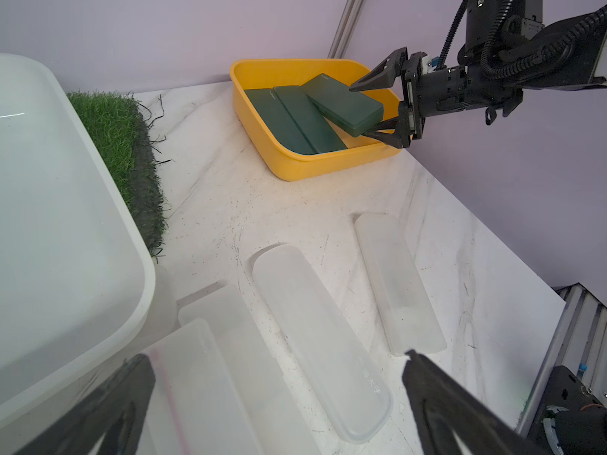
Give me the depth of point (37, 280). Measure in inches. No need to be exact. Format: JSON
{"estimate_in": 9}
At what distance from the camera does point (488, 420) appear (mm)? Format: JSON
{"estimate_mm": 69}
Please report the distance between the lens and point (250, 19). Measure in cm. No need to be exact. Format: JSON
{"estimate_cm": 50}
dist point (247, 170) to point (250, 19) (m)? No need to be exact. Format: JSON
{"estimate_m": 0.31}
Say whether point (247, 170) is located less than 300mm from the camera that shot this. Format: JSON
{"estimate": false}
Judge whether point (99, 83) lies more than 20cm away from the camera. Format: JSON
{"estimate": true}
